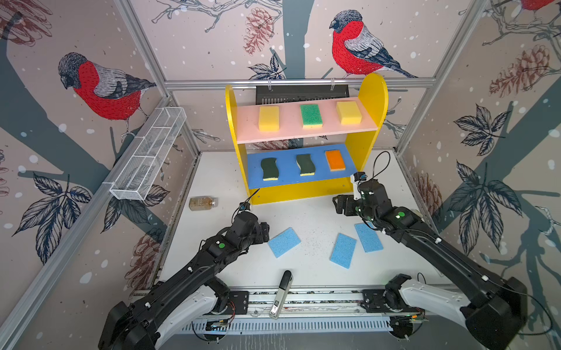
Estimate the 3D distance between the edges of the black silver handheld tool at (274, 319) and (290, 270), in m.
0.155
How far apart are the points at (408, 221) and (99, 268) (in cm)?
90.0
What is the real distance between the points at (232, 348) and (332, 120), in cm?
81.5
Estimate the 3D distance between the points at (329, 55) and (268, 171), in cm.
55.4
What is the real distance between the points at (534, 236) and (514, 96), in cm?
39.1
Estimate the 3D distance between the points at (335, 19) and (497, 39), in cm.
51.9
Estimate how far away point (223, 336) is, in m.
0.689
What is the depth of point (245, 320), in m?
0.717
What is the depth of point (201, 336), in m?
0.692
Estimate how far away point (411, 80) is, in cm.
95.3
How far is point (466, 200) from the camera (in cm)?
79.1
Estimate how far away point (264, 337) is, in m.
0.686
